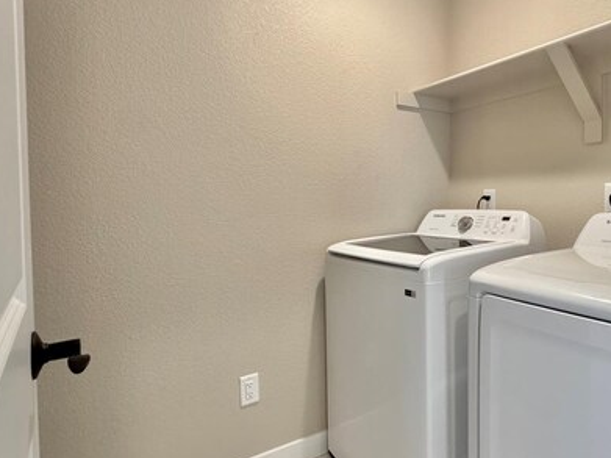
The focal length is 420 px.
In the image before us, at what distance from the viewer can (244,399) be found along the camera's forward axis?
1.69 meters

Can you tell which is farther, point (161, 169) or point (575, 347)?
point (161, 169)

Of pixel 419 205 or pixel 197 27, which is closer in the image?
pixel 197 27

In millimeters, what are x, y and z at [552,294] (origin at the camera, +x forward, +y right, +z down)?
(839, 545, 145)

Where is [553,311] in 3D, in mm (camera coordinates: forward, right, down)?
(830, 544, 181)

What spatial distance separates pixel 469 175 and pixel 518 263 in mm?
1077

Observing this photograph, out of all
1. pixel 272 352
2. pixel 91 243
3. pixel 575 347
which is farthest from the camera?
pixel 272 352

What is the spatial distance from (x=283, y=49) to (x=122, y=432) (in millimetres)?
1520

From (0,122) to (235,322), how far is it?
1.24 m

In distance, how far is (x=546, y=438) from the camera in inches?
33.7

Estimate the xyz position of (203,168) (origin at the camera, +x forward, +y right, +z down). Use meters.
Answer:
(1.62, -0.35, -0.22)

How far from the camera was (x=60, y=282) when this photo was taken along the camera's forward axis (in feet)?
4.69

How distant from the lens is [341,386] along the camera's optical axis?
5.54 feet

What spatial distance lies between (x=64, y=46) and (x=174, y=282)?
2.61 ft

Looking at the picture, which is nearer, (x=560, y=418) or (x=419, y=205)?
(x=560, y=418)

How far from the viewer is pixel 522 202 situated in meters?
1.77

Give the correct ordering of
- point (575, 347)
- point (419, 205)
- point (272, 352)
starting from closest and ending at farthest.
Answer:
point (575, 347)
point (272, 352)
point (419, 205)

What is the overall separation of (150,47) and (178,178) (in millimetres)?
439

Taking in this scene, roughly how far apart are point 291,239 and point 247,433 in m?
0.79

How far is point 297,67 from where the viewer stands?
178cm

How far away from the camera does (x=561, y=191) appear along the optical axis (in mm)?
1601

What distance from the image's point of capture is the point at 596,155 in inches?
58.2

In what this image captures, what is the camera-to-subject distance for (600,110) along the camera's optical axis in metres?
1.46
